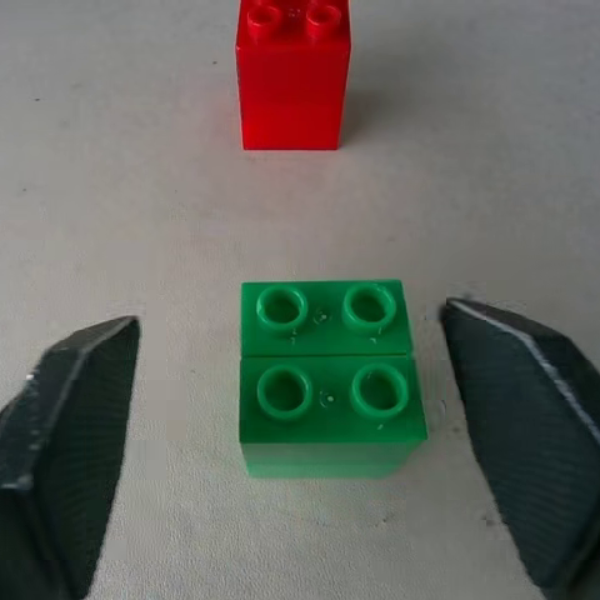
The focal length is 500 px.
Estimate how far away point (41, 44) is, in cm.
18.6
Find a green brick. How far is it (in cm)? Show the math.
Position in the image: (329, 374)
Edge pixels: (240, 380), (416, 377)
Span in the image = √((416 − 240)² + (380 − 377)²) = 176 px
Physical span ≈ 3.1 cm
Distance from the camera = focal length × physical span ÷ span in the image = 500 × 3.1 ÷ 176 = 8.8 cm
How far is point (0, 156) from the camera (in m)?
0.161
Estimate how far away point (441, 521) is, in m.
0.101
